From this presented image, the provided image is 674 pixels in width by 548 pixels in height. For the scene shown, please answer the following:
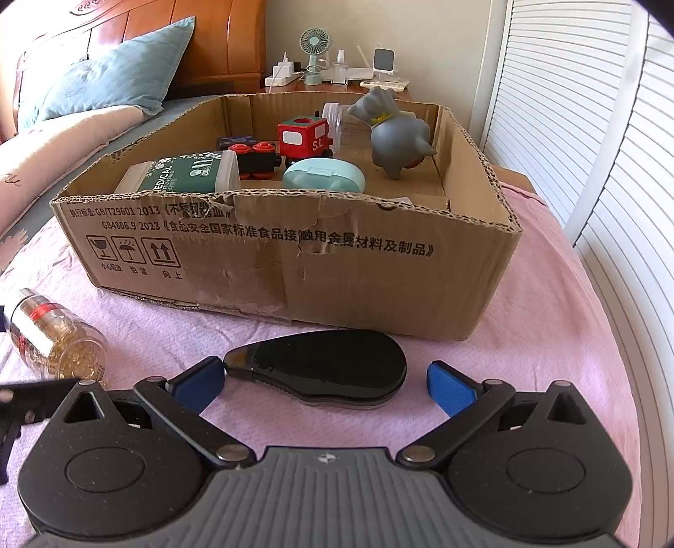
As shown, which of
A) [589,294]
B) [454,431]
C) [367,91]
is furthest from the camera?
[367,91]

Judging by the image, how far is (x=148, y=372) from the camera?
0.473 feet

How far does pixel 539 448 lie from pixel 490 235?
0.079 meters

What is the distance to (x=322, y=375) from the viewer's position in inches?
5.02

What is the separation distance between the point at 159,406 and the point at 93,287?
17.4 cm

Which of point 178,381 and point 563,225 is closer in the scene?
point 178,381

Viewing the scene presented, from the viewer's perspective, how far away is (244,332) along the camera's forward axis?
0.165 metres

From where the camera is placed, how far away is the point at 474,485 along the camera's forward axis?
0.145ft

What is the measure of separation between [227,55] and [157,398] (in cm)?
112.7

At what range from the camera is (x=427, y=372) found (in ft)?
0.450

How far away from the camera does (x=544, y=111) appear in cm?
55.2

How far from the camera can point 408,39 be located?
2.715 feet

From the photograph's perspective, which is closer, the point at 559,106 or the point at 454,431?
the point at 454,431

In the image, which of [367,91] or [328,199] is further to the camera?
[367,91]

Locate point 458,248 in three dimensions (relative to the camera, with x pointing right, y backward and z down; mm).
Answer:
(50, -112, -16)

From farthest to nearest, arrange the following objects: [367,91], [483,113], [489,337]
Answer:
[483,113], [367,91], [489,337]

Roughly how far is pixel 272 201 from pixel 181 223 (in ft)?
0.151

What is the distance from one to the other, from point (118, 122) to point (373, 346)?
89.9 cm

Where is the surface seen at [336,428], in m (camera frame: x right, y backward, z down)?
(0.004, -0.130, 0.061)

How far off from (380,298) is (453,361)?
0.185 ft

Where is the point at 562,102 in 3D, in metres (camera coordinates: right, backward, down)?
(0.532, -0.460, -0.424)

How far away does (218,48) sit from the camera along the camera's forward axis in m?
0.776

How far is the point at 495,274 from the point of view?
117 mm
